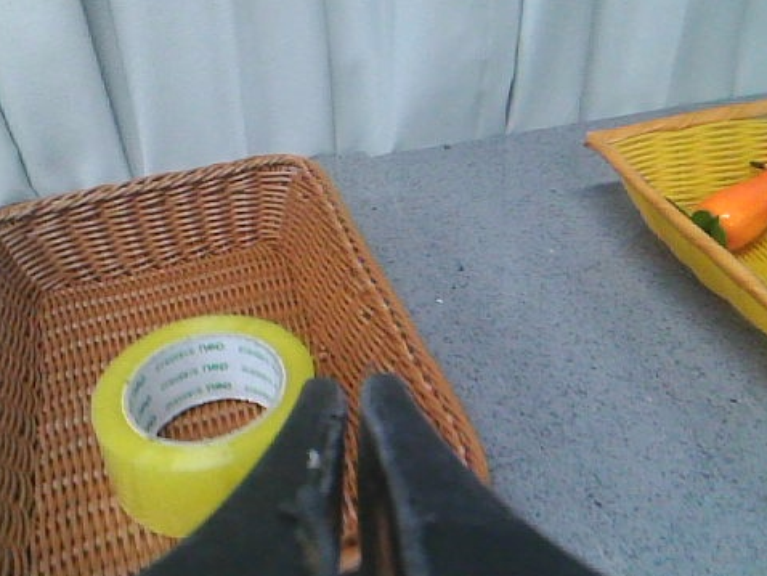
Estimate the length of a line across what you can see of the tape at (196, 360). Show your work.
Physical size ≈ 11.2 cm
Edges: (116, 493), (261, 319)
Apparent size = √((261 - 116)² + (493 - 319)²) = 226 px
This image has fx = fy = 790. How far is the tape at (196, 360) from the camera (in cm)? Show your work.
Depth = focal length · physical size / apparent size = 790 · 11.2 / 226 = 39.2 cm
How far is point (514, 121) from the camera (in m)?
0.730
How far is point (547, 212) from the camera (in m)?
0.625
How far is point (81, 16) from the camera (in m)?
0.588
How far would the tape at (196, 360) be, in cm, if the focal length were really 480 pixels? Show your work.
Depth = focal length · physical size / apparent size = 480 · 11.2 / 226 = 23.8 cm
